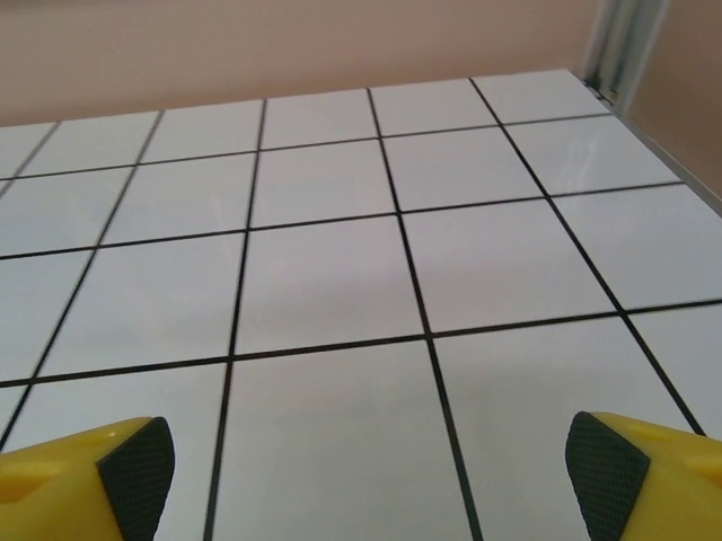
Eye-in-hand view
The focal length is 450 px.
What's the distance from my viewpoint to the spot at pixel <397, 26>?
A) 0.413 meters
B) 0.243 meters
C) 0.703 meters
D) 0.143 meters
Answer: A
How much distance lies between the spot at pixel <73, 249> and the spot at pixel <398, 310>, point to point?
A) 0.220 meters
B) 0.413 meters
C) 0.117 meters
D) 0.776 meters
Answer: A
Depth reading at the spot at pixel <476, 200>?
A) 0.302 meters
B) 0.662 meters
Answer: A
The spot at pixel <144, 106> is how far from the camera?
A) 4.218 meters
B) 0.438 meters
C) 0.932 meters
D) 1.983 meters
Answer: B
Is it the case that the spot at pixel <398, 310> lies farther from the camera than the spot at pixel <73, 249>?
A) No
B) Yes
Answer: A
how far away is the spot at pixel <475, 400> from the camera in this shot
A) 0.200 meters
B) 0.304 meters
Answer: A
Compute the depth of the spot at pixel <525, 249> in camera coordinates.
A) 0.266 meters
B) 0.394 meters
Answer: A
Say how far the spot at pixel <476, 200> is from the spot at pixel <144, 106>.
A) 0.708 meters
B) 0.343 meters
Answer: B
